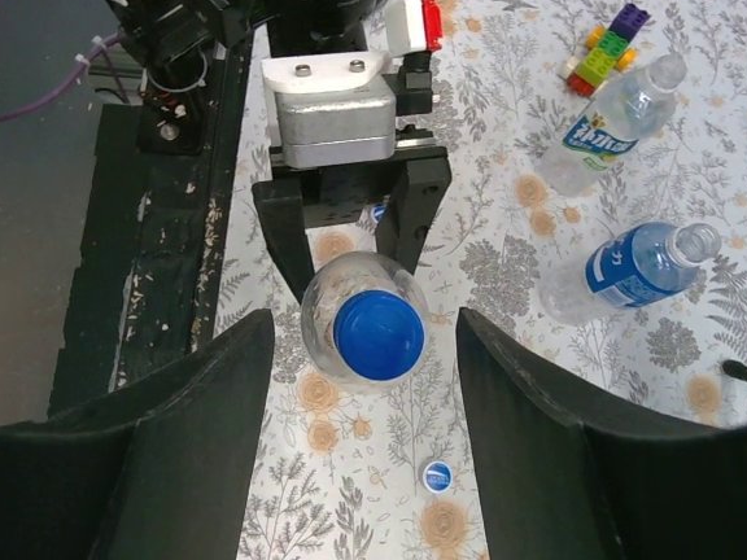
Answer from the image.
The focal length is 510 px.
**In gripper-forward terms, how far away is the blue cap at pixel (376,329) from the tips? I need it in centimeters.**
1.0 centimeters from the fingertips.

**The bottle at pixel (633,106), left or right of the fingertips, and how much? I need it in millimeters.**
Approximately 233 millimeters right.

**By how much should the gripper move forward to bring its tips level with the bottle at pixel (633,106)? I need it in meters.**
About 0.307 meters, forward only.

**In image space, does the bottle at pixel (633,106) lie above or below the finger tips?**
In the shot, the bottle at pixel (633,106) is above the finger tips.

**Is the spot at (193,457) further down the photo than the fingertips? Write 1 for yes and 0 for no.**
1.

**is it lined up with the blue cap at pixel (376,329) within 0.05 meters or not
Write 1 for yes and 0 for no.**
1

